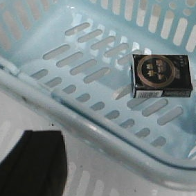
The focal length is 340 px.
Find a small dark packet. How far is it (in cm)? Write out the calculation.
Pixel: (160, 75)
Edges: (131, 76), (190, 76)
Apparent span = 190 - 131 = 59 px
True span ~ 7.4 cm
Depth = focal length * true span / apparent span = 340 * 7.4 / 59 = 42.6 cm
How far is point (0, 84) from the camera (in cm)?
24.2
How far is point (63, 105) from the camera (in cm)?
23.3
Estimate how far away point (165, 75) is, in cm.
41.9
